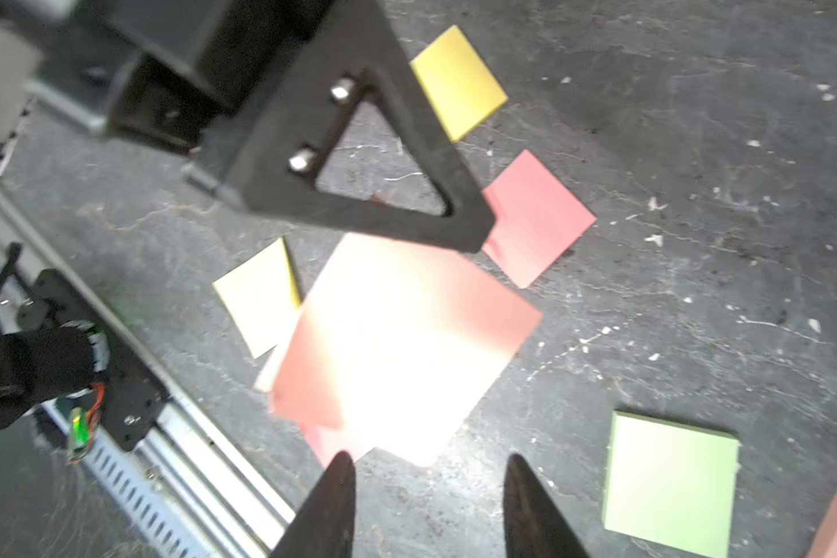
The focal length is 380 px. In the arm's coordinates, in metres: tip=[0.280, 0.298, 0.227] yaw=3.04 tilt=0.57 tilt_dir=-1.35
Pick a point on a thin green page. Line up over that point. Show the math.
Thin green page: pixel (671, 463)
Spot straight below the gripper: (461, 409)
Error right in the image ≈ 0.128 m
Error up in the image ≈ -0.074 m
Image right, in the arm's axes = (cos(yaw), sin(yaw)) = (cos(3.04), sin(3.04)) = (-0.995, 0.101)
Image up, in the arm's axes = (-sin(yaw), cos(yaw)) = (-0.101, -0.995)
Move = error right × image right + error up × image up = 0.128 × (-0.995, 0.101) + (-0.074) × (-0.101, -0.995) = (-0.120, 0.087) m
Goal = tip + move = (0.280, 0.298) + (-0.120, 0.087) = (0.160, 0.385) m
Length of the move = √((-0.120)² + 0.087²) = 0.148 m
Lined up before the move (within 0.02 m)? 0.148 ≥ 0.02, so no
